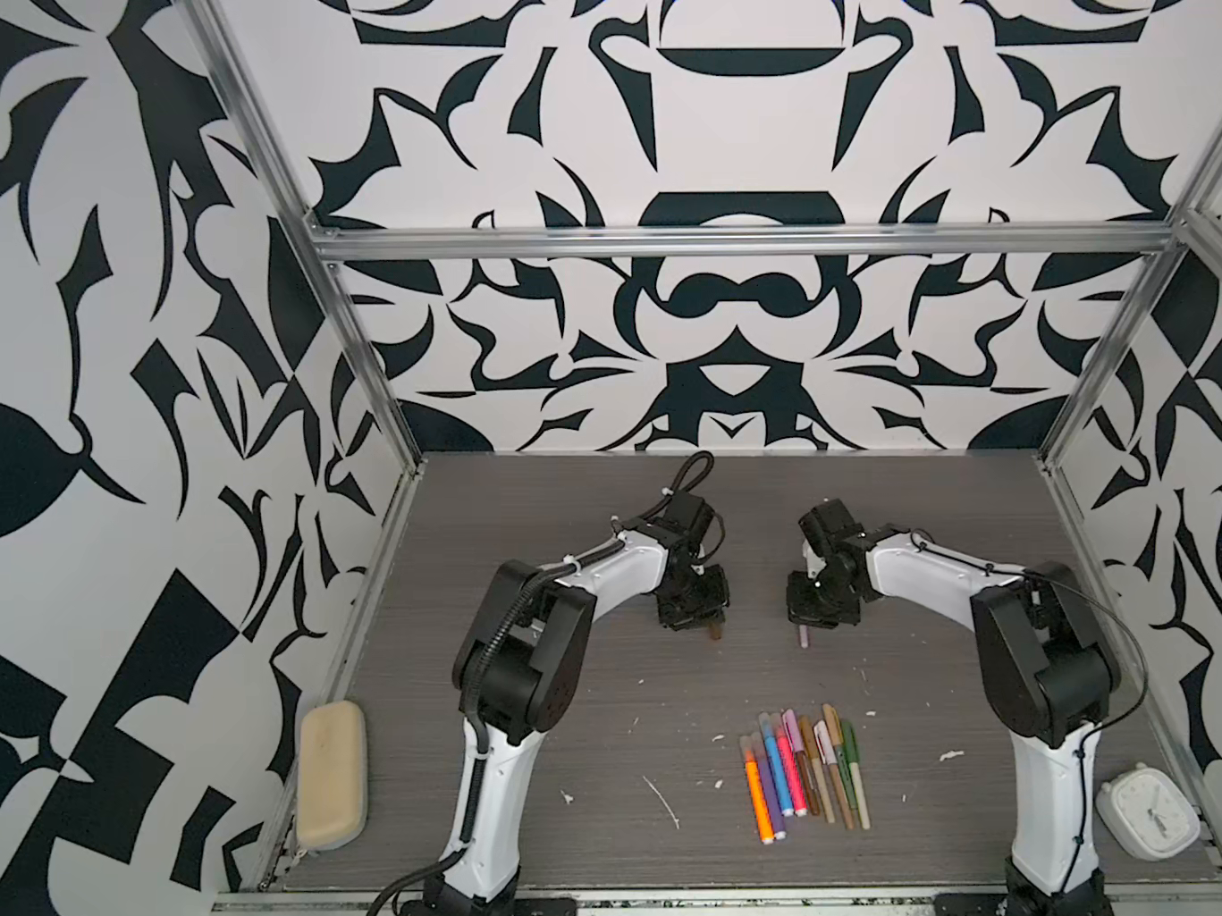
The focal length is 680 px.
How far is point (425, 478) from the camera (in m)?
1.209
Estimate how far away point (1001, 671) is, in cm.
56.4
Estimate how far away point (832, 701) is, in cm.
92.6
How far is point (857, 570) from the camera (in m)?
0.765
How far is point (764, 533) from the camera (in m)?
0.883
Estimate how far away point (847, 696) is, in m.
0.940
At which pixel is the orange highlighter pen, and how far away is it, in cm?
(757, 797), 83.9 cm
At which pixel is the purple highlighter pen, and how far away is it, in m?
(771, 797), 0.840 m
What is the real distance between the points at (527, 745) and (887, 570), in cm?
39.9
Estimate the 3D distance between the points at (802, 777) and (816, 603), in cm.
22.0
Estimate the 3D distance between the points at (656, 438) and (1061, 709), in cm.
85.0
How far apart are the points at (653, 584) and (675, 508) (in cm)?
13.9
